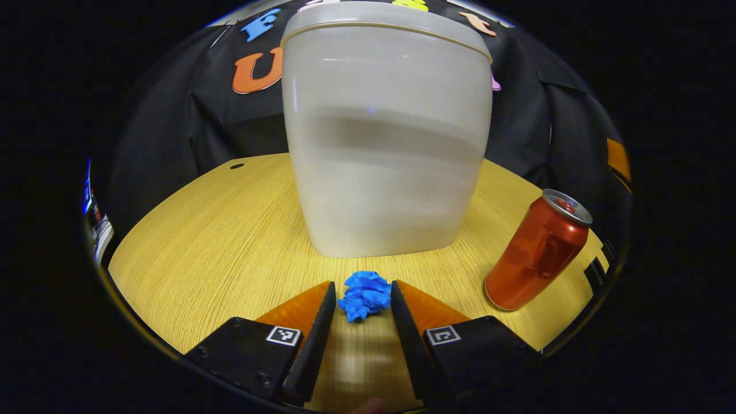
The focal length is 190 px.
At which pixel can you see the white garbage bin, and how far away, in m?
(386, 138), 0.116 m

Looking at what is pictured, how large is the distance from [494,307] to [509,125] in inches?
31.99

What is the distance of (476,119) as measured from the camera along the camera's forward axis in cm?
10.8

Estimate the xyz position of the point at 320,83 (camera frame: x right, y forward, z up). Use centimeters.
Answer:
(-2.9, 8.8, 9.4)

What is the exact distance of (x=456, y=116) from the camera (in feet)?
0.350

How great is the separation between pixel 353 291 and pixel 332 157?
11.3 cm

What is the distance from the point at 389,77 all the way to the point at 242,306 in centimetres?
23.1

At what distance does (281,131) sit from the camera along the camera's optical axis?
1.915 ft

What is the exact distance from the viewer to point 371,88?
0.306 ft

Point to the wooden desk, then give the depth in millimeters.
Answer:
(229, 242), 181 millimeters

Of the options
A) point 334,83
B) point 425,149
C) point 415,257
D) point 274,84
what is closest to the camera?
point 334,83

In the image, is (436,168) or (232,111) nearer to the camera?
(436,168)

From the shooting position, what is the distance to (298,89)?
89 mm

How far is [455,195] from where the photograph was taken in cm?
15.1

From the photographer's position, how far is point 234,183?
347 mm

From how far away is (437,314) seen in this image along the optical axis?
0.287 feet

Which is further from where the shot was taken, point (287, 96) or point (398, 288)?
point (398, 288)

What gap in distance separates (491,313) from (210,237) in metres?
0.338

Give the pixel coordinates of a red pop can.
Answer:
(538, 251)

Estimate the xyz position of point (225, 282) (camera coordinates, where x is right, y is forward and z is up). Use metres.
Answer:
(-0.141, 0.131, -0.081)
